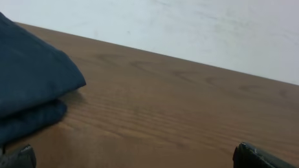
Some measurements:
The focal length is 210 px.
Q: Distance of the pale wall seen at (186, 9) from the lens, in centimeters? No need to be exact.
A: 57
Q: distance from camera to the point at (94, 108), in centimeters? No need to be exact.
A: 36
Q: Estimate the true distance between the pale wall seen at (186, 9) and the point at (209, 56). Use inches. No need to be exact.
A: 6
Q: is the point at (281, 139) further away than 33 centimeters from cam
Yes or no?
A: Yes.
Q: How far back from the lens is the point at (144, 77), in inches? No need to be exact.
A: 19
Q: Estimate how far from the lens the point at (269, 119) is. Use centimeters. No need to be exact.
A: 49
